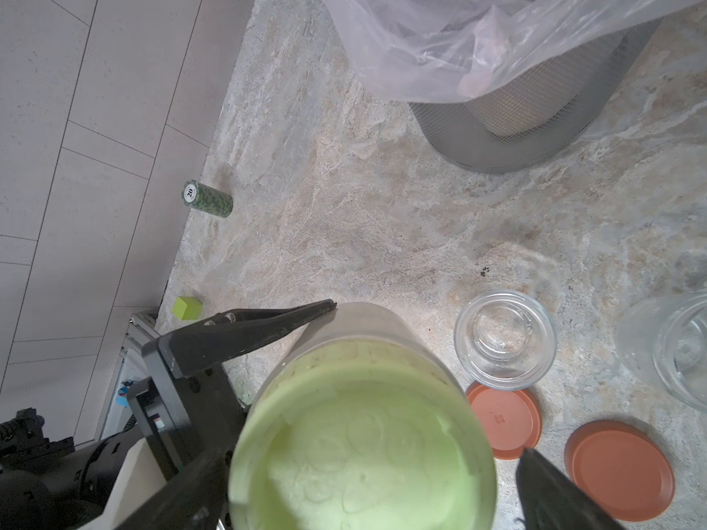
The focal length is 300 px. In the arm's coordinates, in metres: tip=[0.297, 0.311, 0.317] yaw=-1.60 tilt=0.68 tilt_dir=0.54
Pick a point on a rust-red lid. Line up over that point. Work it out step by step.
Rust-red lid: pixel (619, 467)
Going straight down, the gripper lands at: (465, 356)
Offset right in the image: about 0.143 m
Offset up in the image: about -0.090 m
Image right, in the arm's axes = (cos(yaw), sin(yaw)) = (cos(-1.60), sin(-1.60)) = (-0.029, -1.000)
Image up, in the arm's axes = (-sin(yaw), cos(yaw)) = (1.000, -0.029)
Move = offset right * image right + offset up * image up = 0.143 * (-0.029, -1.000) + (-0.090) * (1.000, -0.029) = (-0.094, -0.140) m
Goal = tip + move = (0.297, 0.311) + (-0.094, -0.140) = (0.203, 0.171) m
Length of the move = sqrt((-0.094)^2 + (-0.140)^2) = 0.169 m
Lined up before the move (within 0.02 m)? 0.169 >= 0.02, so no
